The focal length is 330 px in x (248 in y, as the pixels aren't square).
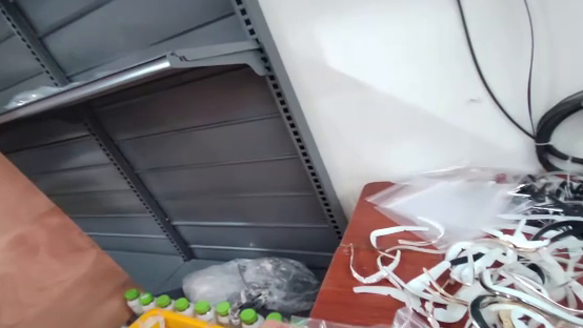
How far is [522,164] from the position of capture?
732mm

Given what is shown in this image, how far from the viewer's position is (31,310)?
34.93 inches

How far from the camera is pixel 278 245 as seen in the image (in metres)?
1.146

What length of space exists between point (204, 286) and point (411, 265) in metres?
0.793

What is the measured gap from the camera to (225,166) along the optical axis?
1.006 metres

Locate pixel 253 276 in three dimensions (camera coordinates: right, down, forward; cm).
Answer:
(-12.9, 49.3, 110.3)

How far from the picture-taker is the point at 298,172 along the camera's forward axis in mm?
879

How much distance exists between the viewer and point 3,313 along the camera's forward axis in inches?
32.70

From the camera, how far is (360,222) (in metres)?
0.703

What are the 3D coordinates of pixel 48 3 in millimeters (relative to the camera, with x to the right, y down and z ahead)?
(-641, -566, 813)

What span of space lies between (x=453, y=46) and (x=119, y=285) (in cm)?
130.0

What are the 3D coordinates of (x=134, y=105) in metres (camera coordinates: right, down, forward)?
(-0.490, -0.244, 0.997)

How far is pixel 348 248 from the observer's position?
2.056 ft

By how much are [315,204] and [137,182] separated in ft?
2.293

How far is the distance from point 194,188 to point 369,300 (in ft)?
2.602

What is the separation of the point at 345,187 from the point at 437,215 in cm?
30.9

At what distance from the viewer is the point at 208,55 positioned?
0.566m

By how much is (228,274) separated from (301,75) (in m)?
0.909
